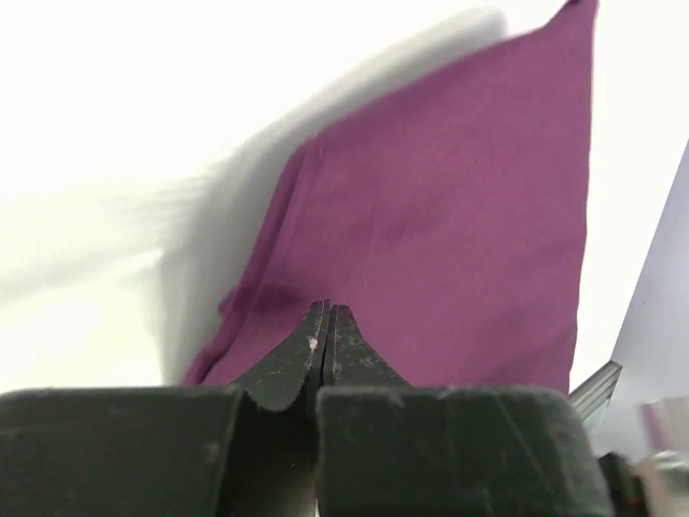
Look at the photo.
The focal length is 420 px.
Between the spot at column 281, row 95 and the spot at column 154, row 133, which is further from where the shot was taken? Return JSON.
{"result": "spot at column 281, row 95"}
